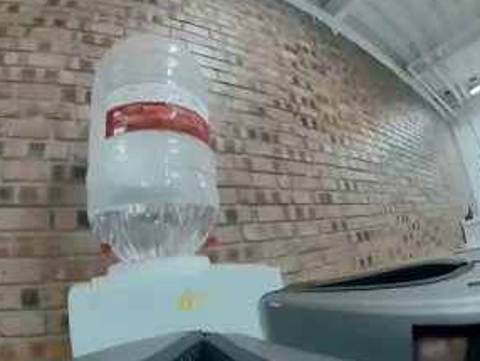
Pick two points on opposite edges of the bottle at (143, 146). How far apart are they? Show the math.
Physical span ≈ 20.2 cm
Edges: (89, 152), (208, 140)
Apparent span = √((208 − 89)² + (152 − 140)²) = 120 px
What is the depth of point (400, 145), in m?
1.613
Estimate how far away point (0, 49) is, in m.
0.573
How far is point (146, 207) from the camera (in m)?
0.368
